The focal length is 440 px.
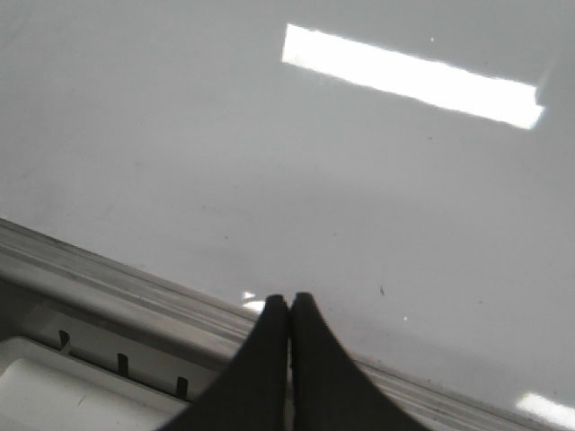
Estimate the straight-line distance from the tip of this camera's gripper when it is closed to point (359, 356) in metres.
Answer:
0.06

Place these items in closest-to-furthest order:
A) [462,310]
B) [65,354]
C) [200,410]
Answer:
[200,410] < [462,310] < [65,354]

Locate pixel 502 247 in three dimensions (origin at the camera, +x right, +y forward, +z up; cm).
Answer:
(8.2, 17.2, -1.6)

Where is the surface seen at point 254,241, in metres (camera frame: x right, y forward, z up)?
(-0.015, 0.175, -0.014)

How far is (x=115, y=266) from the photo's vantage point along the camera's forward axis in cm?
17.1

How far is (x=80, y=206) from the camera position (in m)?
0.18

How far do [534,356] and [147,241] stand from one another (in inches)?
6.08

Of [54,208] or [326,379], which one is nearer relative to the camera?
[326,379]

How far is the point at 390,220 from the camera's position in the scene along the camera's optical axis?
0.17 meters

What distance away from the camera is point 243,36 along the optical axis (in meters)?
0.18

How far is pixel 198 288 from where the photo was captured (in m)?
0.17

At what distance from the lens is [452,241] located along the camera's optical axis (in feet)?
0.57

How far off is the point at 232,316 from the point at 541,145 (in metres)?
0.14

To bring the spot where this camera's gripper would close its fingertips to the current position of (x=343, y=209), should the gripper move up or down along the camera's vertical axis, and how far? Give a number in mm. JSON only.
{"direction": "up", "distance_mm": 30}

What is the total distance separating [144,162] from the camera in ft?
0.59

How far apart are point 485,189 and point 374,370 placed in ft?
0.27

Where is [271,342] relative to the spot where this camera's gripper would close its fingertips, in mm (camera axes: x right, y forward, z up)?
(-5, -30, 5)

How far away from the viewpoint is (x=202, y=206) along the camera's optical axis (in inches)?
6.98

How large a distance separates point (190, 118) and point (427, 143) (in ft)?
0.32

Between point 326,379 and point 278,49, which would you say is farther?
point 278,49

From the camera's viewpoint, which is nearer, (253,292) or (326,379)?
(326,379)

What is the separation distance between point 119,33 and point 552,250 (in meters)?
0.20

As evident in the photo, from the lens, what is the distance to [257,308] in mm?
171

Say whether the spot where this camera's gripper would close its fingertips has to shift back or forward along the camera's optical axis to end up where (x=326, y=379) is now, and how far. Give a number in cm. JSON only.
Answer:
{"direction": "back", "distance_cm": 4.3}

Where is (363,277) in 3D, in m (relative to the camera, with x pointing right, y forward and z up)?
(0.028, 0.172, -0.028)

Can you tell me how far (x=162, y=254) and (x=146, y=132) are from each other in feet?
0.17

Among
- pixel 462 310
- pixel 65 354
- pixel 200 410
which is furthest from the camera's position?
pixel 65 354
